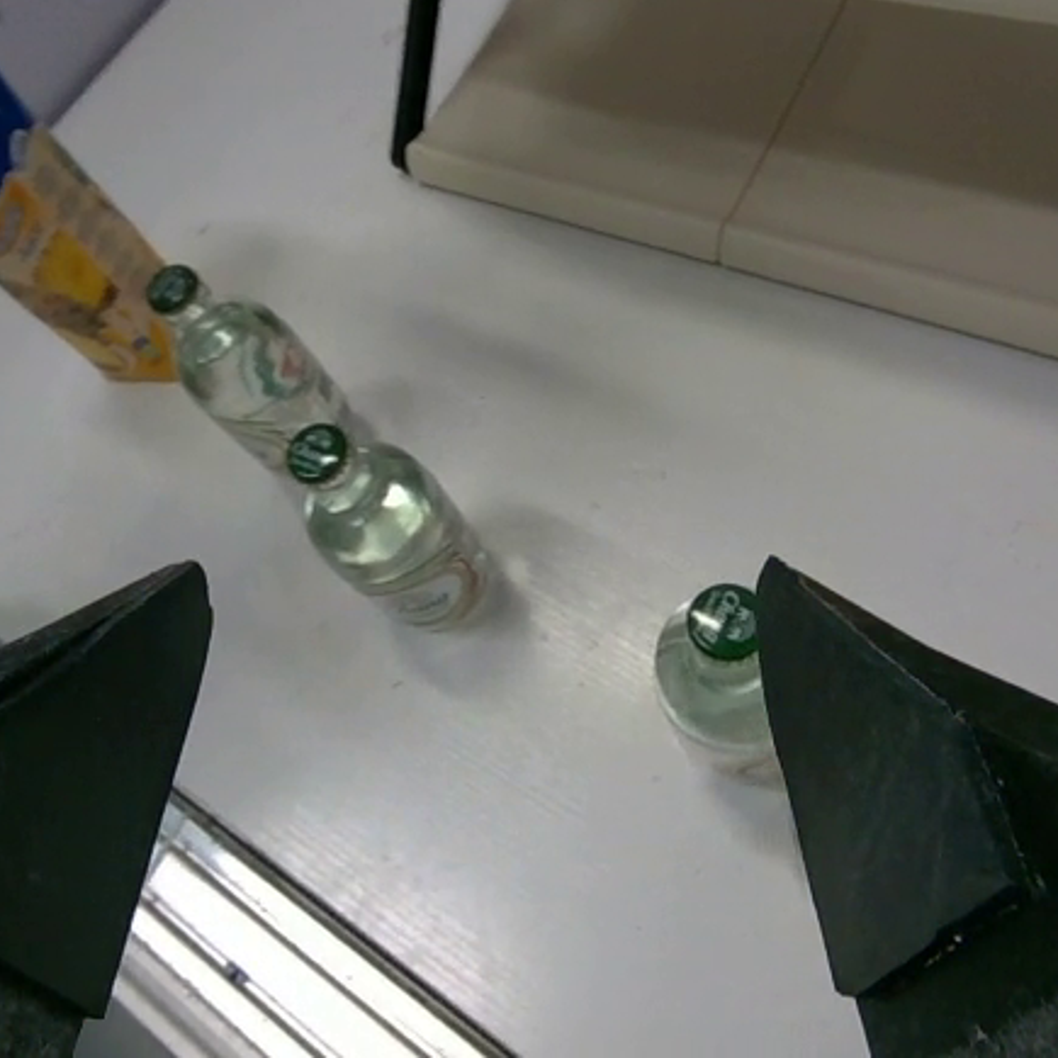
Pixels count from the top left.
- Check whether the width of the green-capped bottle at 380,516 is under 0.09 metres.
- yes
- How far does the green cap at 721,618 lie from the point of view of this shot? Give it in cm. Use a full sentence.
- The depth of the green cap at 721,618 is 32 centimetres.
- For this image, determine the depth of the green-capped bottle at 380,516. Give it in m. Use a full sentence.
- The estimated depth of the green-capped bottle at 380,516 from the camera is 0.42 metres.
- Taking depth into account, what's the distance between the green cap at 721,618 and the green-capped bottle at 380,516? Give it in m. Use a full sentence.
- Measured in 3D, the distance from the green cap at 721,618 to the green-capped bottle at 380,516 is 0.16 metres.
